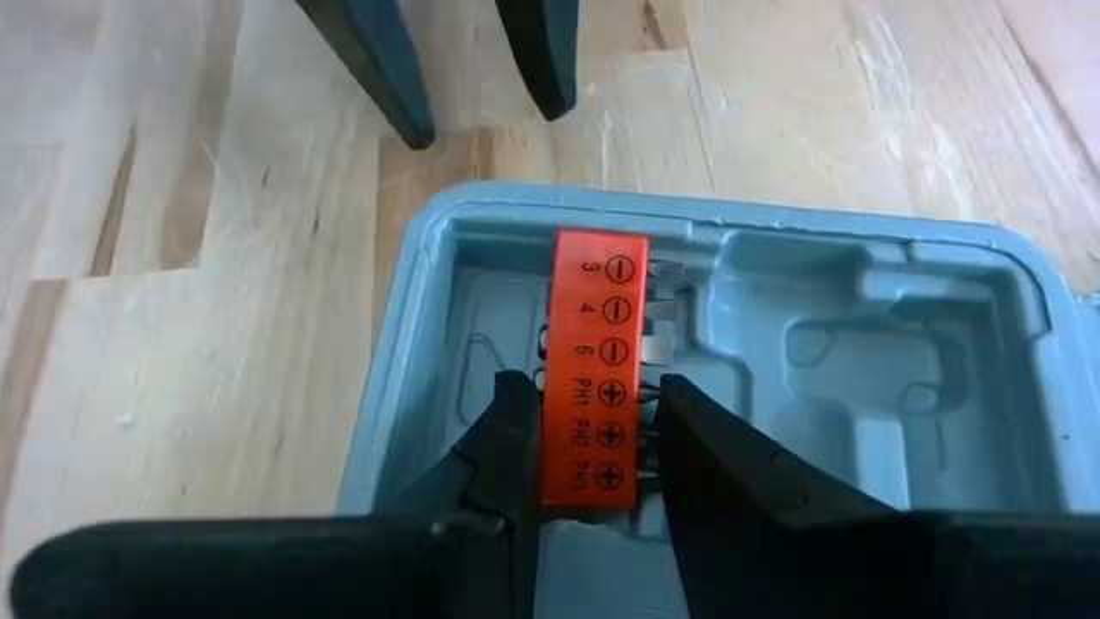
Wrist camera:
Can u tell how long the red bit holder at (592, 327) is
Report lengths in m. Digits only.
0.053
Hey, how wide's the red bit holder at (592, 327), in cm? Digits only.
1.8
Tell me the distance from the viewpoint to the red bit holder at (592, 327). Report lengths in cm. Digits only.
10.6
